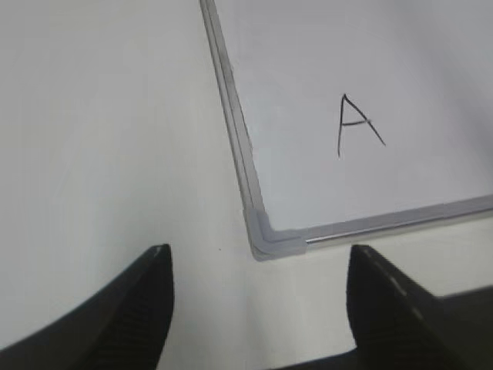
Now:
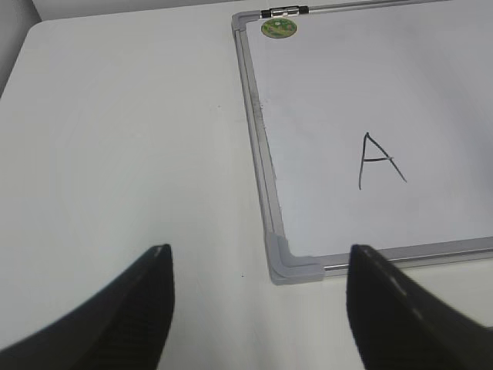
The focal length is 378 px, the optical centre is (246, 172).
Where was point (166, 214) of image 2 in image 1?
[138, 194]
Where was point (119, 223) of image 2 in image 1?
[87, 207]
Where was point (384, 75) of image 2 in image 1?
[359, 29]
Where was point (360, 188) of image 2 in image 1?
[338, 155]
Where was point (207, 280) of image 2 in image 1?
[187, 262]
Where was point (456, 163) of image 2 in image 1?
[434, 123]
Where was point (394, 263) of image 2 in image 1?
[376, 230]
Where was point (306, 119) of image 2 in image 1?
[280, 82]
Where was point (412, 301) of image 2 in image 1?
on the gripper
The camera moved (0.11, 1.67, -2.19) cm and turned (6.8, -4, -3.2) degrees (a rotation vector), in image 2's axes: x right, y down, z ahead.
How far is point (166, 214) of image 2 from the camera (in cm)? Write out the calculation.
Match in image 1: (138, 194)
Lens distortion: small
Without the rotation = (138, 194) rotated by (-6.8, 4, 3.2) degrees = (163, 233)
Shift in y = 233 - 214 = 19 px
Pixels from centre = 233 - 172 = 61 px
Depth = (focal length * move down - pixels from centre * move ahead) / shift = (378 * 1.67 - 61 * (-2.19)) / 19 = (631.26 - (-133.59)) / 19 = 764.85 / 19 = 40.3 cm
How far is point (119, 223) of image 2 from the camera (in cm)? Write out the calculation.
Match in image 1: (87, 207)
Lens distortion: small
Without the rotation = (87, 207) rotated by (-6.8, 4, 3.2) degrees = (112, 243)
Shift in y = 243 - 223 = 20 px
Pixels from centre = 243 - 172 = 71 px
Depth = (focal length * move down - pixels from centre * move ahead) / shift = (378 * 1.67 - 71 * (-2.19)) / 20 = (631.26 - (-155.49)) / 20 = 786.75 / 20 = 39.3 cm
